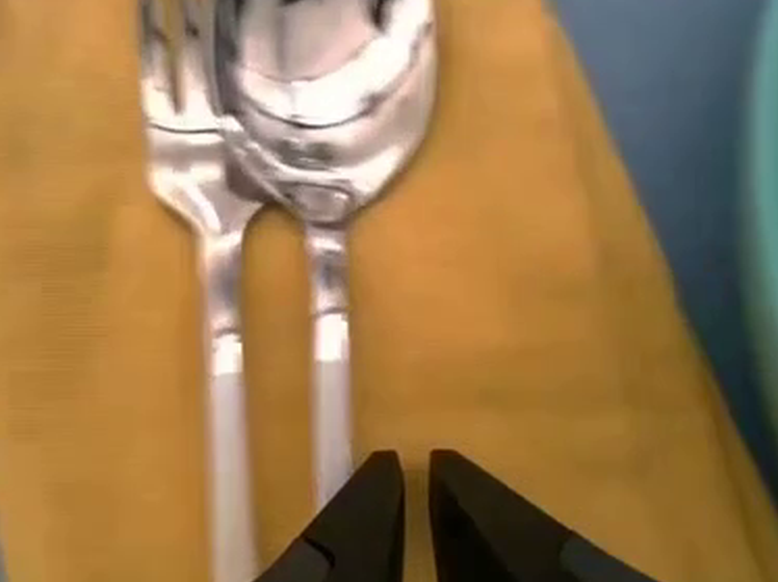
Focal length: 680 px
**how far ahead along the gripper direction is the spoon @ (325,98)**
0.02 m.

**is the gripper right of the orange napkin @ (53,329)
True or false?**
True.

**move needed by the fingertips to reach the fork @ (192,221), gripper frame**
Left by 0.04 m / up by 0.04 m / forward by 0.01 m.

**Left or right of the gripper: the spoon @ (325,98)?**
Left.

